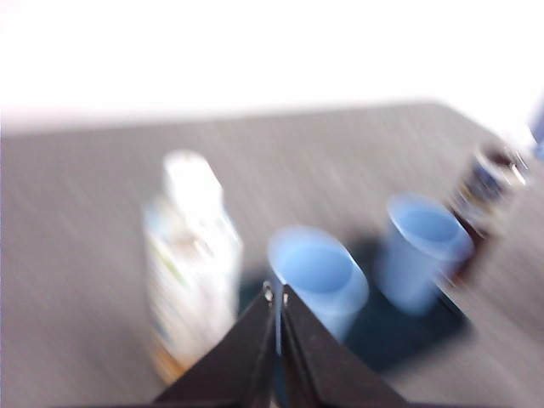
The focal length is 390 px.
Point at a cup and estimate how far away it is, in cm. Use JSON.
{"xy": [426, 242], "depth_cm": 43.6}
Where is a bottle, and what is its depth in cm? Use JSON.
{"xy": [193, 242], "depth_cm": 26.8}
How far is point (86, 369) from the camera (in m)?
0.369
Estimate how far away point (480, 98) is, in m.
1.024
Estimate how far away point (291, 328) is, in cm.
9.4
